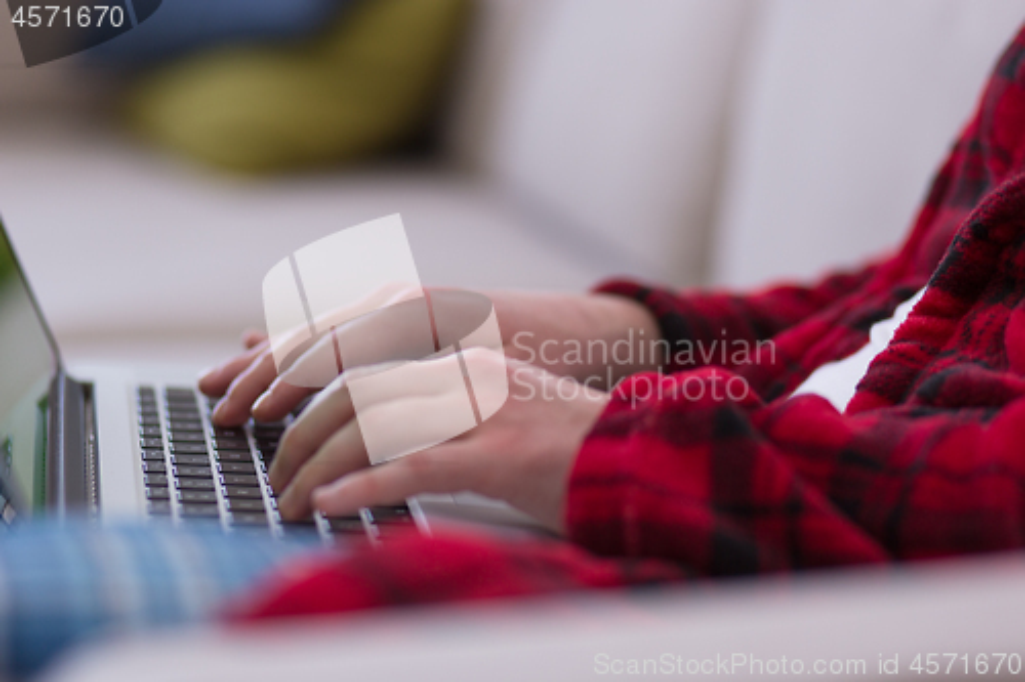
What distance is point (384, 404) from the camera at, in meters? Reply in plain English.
Along the camera's viewing axis, point (384, 404) is 0.687m out.
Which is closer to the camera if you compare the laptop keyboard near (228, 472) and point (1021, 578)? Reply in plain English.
Depth-wise, of the laptop keyboard near (228, 472) and point (1021, 578), the nearer is point (1021, 578).
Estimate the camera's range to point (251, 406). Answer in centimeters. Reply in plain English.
Point (251, 406) is at a depth of 81.4cm.
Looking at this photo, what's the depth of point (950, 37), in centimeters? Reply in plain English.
The camera sees point (950, 37) at a depth of 105.9cm.
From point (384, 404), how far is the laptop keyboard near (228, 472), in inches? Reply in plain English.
A straight line from point (384, 404) to the laptop keyboard near (228, 472) would be 4.8in long.
